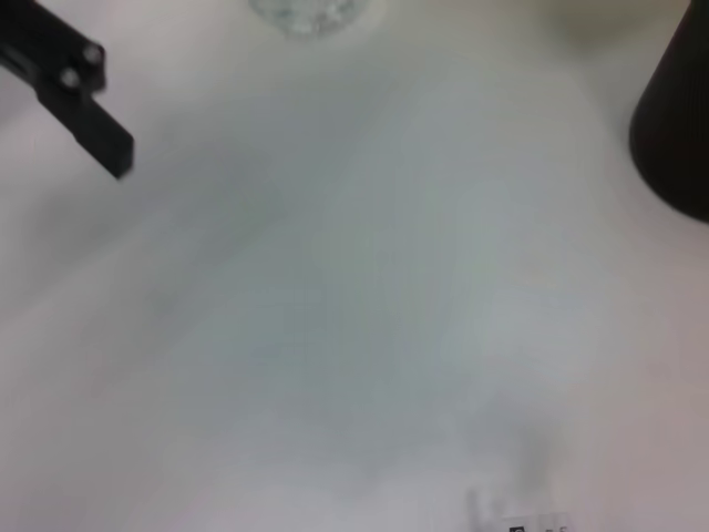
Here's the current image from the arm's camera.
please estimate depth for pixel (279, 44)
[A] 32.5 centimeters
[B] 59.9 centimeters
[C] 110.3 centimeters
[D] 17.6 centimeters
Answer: A
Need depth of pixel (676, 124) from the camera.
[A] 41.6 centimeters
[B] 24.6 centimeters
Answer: B
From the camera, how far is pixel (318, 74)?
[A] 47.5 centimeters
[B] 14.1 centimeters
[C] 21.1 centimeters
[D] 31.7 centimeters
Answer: D
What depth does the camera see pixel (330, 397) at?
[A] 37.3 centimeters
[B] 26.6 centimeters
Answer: B
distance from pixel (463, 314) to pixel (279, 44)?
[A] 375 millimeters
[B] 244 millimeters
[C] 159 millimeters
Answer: C
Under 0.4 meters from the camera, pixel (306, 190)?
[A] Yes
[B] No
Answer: A
